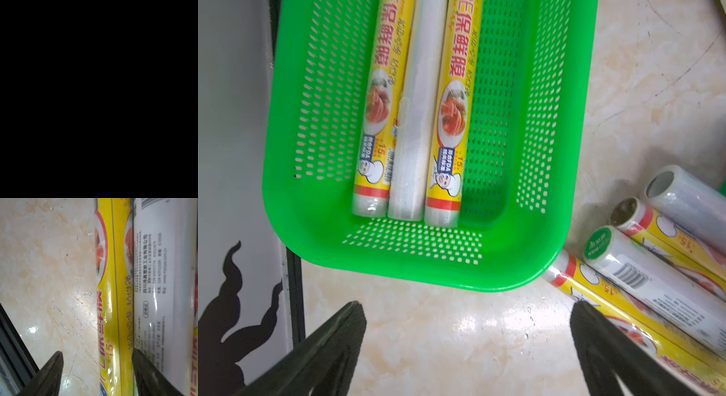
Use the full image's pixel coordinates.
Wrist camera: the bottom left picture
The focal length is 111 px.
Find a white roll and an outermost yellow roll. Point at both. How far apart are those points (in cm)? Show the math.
White roll: at (165, 283), depth ≈ 8.4 cm
Outermost yellow roll: at (112, 301), depth ≈ 10.5 cm
Gap across the image ≈ 4.0 cm
Depth gap = 10.5 - 8.4 = 2.1 cm
Distance = √(gap across the image² + depth gap²) = √(4.0² + 2.1²) = 4.5 cm
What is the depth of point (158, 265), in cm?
8.5
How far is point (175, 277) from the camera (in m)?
0.08
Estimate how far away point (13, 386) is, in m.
0.21
